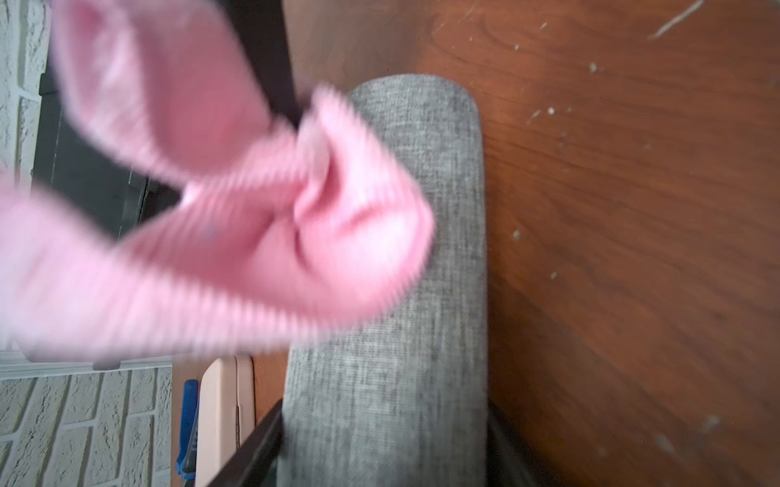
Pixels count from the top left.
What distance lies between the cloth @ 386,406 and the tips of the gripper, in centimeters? 2.2
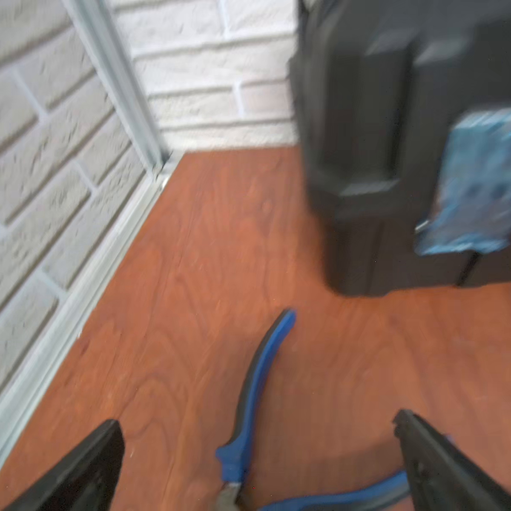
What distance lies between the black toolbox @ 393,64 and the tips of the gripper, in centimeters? 12.9
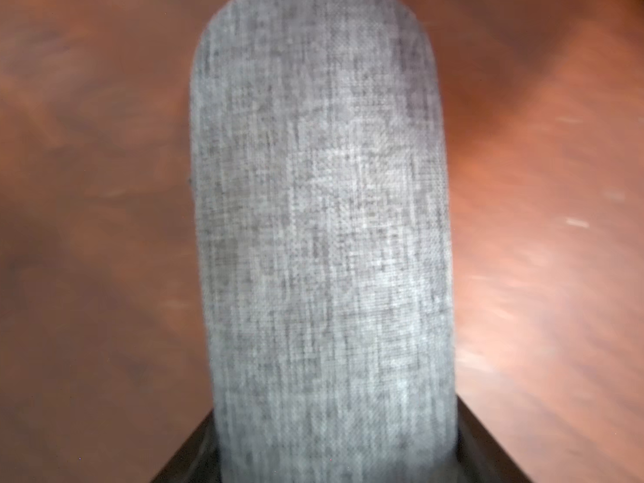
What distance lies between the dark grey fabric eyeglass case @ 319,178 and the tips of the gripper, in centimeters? 6.9
